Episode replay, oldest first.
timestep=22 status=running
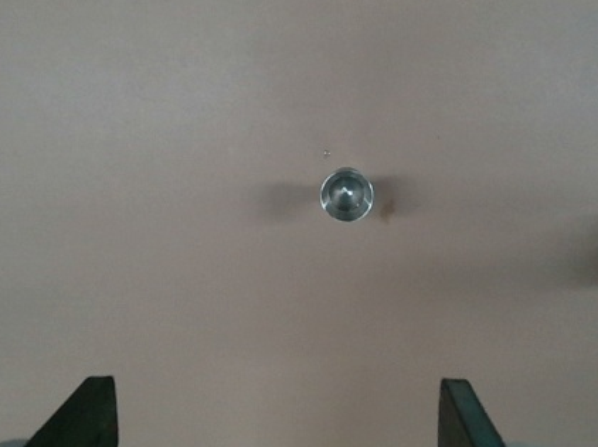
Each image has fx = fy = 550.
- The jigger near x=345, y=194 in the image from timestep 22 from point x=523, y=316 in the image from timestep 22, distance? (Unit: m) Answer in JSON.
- {"value_m": 0.255}
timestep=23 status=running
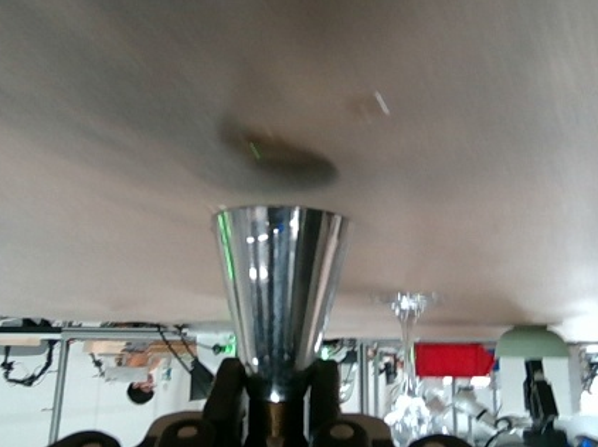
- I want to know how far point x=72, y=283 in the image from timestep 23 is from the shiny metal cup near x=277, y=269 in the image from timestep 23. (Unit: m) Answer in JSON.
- {"value_m": 0.331}
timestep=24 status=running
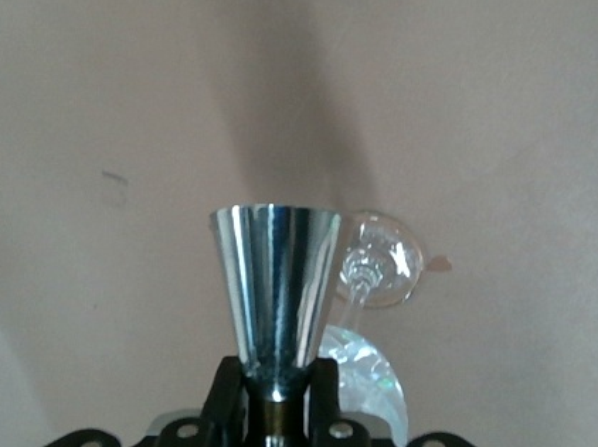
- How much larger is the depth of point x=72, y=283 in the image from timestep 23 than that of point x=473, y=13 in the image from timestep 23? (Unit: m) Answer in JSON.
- {"value_m": 0.349}
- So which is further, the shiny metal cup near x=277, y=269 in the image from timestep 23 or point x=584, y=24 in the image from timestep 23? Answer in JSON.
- {"value": "shiny metal cup near x=277, y=269 in the image from timestep 23"}
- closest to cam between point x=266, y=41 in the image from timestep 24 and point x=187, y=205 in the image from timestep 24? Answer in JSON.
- {"value": "point x=266, y=41 in the image from timestep 24"}
